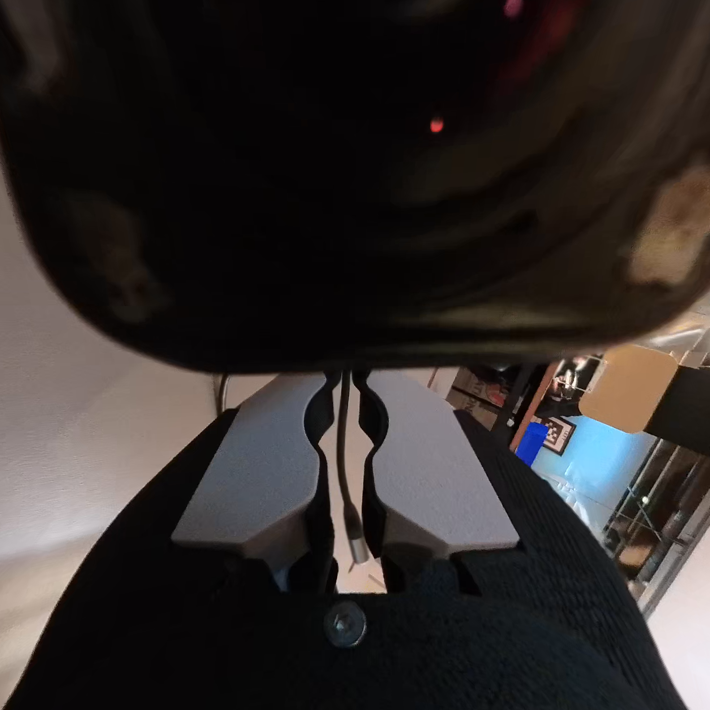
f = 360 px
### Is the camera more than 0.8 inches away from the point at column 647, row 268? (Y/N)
Y

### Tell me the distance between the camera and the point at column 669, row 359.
Approximately 56.1 inches

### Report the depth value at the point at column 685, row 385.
Approximately 53.9 inches

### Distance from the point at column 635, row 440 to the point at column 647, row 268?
Approximately 167.0 inches

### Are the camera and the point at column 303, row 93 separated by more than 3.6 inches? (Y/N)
N

